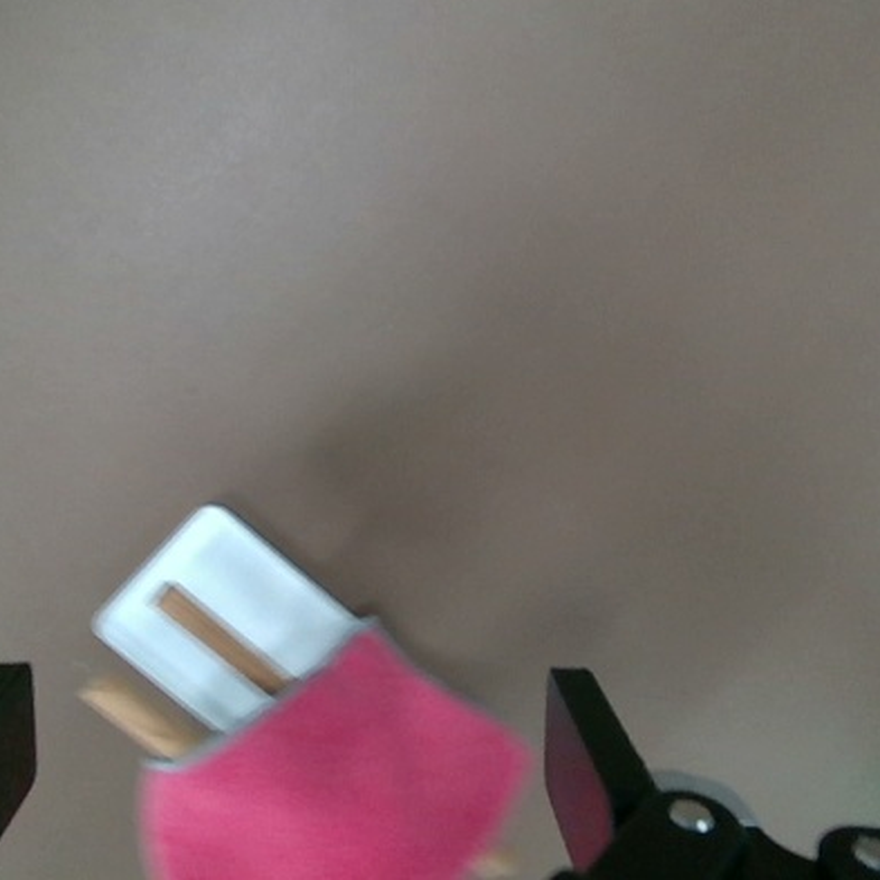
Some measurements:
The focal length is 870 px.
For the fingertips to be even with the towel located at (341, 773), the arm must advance 0.254 m.
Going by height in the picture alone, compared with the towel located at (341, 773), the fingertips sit higher.
